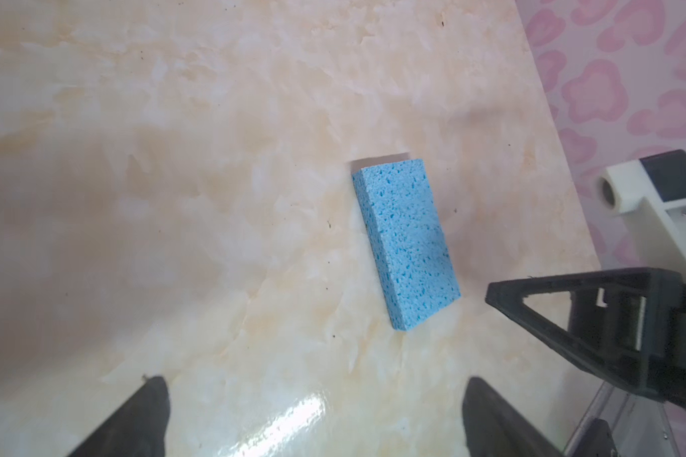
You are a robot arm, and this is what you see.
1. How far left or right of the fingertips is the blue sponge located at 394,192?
6.8 cm to the right
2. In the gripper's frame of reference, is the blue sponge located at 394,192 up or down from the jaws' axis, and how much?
2.8 cm down
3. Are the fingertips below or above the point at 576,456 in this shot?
above
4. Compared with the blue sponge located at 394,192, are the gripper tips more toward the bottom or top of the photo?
bottom
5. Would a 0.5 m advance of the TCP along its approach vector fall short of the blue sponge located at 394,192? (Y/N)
N
